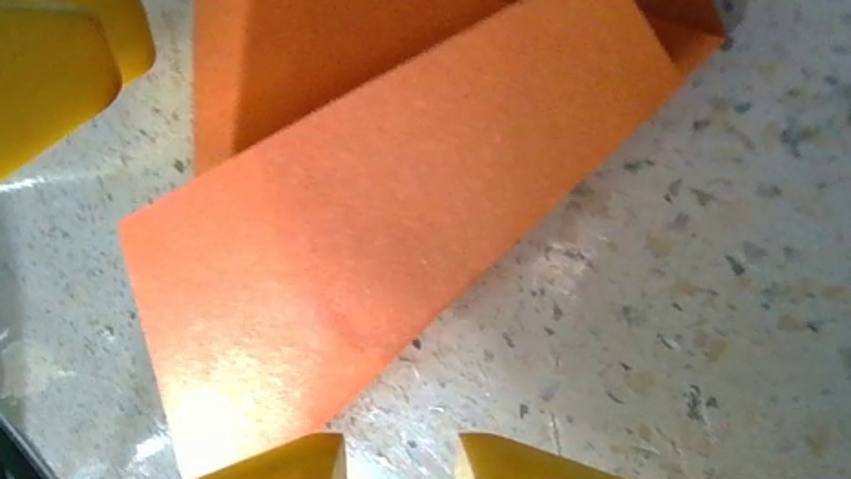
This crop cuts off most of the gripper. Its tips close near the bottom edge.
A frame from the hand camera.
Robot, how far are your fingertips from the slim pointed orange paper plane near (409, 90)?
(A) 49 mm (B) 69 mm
A
